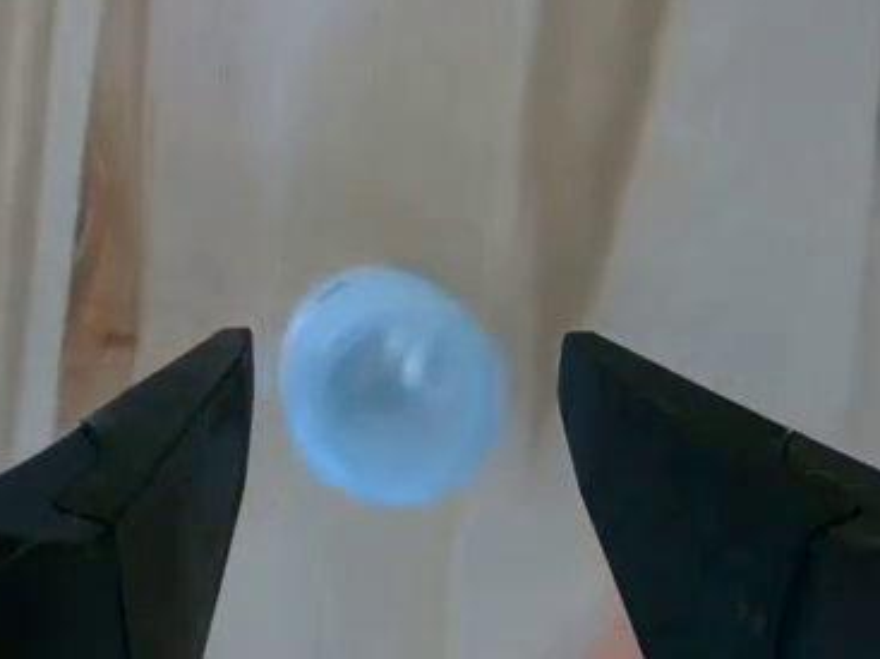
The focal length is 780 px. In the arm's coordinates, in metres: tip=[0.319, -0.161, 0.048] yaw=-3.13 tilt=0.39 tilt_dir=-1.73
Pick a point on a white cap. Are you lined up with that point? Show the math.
White cap: at (392, 387)
Going straight down, the gripper lands at: (422, 370)
Offset right in the image ≈ -0.005 m
Offset up in the image ≈ -0.002 m
Image right, in the arm's axes = (cos(yaw), sin(yaw)) = (cos(-3.13), sin(-3.13)) = (-1.000, -0.012)
Image up, in the arm's axes = (-sin(yaw), cos(yaw)) = (0.012, -1.000)
Move = offset right × image right + offset up × image up = -0.005 × (-1.000, -0.012) + (-0.002) × (0.012, -1.000) = (0.005, 0.002) m
Goal = tip + move = (0.319, -0.161) + (0.005, 0.002) = (0.324, -0.159) m
Length of the move = √(0.005² + 0.002²) = 0.005 m
Lined up (within 0.02 m)? 0.005 < 0.02, so yes
